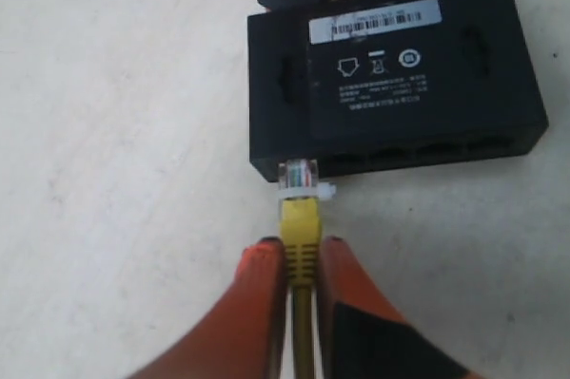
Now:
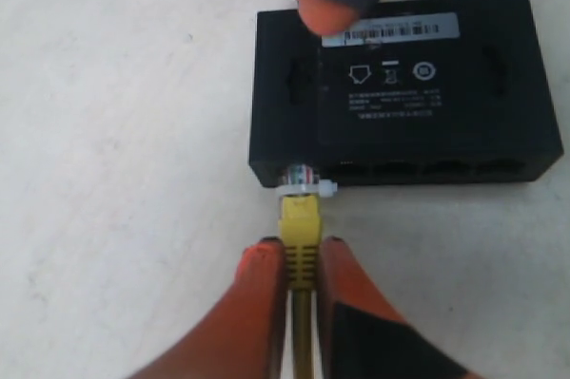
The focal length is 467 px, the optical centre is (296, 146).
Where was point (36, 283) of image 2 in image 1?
[61, 201]
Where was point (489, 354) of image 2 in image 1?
[457, 267]
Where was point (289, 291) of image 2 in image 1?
moved
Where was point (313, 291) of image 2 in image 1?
moved
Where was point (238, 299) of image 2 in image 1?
on the gripper
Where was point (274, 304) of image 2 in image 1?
on the gripper
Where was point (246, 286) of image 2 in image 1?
on the gripper
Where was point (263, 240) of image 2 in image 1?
on the gripper
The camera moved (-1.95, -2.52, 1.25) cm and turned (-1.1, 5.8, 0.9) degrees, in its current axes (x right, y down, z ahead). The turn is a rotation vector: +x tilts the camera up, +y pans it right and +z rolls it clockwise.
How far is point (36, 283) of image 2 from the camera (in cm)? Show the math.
Match in image 1: (61, 201)
Lens distortion: small
With the camera's turn undone = (61, 201) rotated by (1.1, -5.8, -0.9) degrees = (0, 199)
Parallax in y = 199 - 283 = -84 px
Pixels from centre = 199 - 146 = 53 px
Depth = (focal length × move down - pixels from centre × move ahead) / parallax = (467 × (-2.52) - 53 × 1.25) / (-84) = (-1176.84 - 66.25) / (-84) = -1243.09 / (-84) = 14.8 cm
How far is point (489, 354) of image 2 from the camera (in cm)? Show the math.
Match in image 1: (457, 267)
Lens distortion: small
With the camera's turn undone = (457, 267) rotated by (1.1, -5.8, -0.9) degrees = (407, 252)
Parallax in y = 252 - 354 = -102 px
Pixels from centre = 252 - 146 = 106 px
Depth = (focal length × move down - pixels from centre × move ahead) / parallax = (467 × (-2.52) - 106 × 1.25) / (-102) = (-1176.84 - 132.5) / (-102) = -1309.34 / (-102) = 12.8 cm
